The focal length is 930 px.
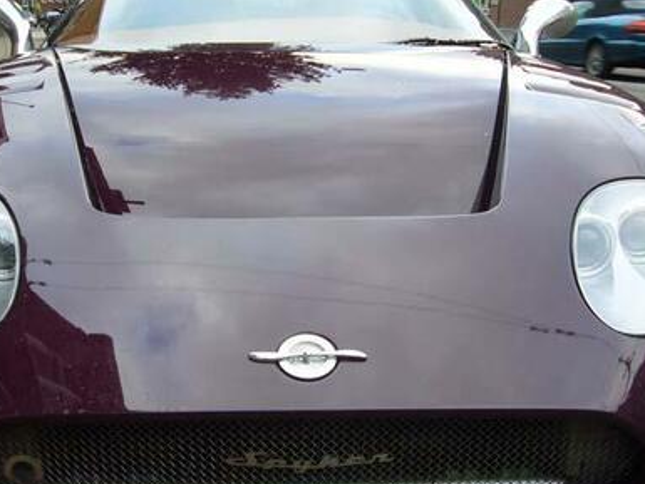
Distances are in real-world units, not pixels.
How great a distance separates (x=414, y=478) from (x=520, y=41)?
209 centimetres

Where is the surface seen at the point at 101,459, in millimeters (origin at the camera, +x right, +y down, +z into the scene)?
(-332, 327, 1387)

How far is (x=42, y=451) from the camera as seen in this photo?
138 cm

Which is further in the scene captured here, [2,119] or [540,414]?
[2,119]

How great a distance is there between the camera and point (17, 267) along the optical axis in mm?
1462

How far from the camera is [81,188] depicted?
158 cm

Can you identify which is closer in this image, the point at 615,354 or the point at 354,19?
the point at 615,354

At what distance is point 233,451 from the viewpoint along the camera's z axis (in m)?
1.38

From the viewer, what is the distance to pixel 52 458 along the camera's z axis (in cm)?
138

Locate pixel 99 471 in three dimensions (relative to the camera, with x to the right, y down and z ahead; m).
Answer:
(-0.34, 0.35, 1.39)

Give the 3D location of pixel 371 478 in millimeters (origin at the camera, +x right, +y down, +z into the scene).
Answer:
(72, 355, 1409)

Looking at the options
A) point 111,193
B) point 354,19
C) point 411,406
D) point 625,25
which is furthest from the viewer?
point 625,25

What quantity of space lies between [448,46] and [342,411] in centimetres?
149

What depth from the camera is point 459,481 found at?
1.42 meters

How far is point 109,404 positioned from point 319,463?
1.06 feet

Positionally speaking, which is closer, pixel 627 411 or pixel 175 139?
pixel 627 411

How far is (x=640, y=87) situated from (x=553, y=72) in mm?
12914

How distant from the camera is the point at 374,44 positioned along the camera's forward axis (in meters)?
2.56

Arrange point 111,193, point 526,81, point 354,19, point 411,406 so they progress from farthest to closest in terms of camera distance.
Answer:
1. point 354,19
2. point 526,81
3. point 111,193
4. point 411,406

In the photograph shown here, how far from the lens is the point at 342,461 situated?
1.40 m

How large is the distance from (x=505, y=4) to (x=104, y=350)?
1862 inches

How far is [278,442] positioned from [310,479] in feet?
0.24

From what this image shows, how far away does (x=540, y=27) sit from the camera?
310cm
